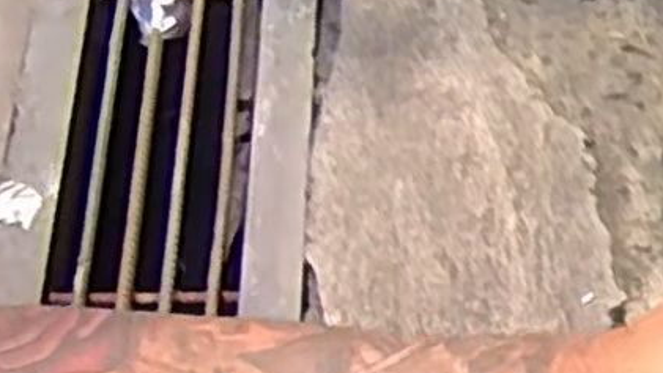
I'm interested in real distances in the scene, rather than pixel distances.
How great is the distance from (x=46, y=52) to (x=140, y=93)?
87mm

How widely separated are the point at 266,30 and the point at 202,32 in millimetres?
70

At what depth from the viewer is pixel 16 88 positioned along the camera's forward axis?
2.964ft

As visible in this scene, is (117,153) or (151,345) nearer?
(151,345)

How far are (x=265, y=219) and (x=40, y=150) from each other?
0.205 meters

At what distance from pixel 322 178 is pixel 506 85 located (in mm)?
173

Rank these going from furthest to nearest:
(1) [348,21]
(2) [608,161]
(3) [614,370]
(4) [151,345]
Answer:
(1) [348,21]
(2) [608,161]
(4) [151,345]
(3) [614,370]

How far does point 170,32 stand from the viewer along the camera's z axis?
949 mm

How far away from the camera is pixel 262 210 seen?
0.832m

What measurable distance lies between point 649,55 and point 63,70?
0.502 metres

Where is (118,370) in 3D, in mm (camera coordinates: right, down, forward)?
(-63, 55, 316)

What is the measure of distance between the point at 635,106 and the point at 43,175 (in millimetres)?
492

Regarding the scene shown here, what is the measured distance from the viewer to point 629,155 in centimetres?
82.3

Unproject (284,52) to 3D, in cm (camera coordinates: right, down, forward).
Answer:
(-4.0, -11.5, 89.9)

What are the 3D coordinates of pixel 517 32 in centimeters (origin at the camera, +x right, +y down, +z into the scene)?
(15.8, -13.1, 88.5)

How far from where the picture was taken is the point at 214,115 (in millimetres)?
912

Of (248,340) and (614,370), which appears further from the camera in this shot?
(248,340)

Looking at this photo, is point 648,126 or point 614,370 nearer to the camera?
point 614,370

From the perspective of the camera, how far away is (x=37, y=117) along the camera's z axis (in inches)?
35.06

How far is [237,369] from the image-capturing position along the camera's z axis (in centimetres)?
31.7

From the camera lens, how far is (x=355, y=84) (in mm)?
879

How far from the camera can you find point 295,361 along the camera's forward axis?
314 mm

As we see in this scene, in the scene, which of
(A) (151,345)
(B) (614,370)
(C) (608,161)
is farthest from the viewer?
(C) (608,161)
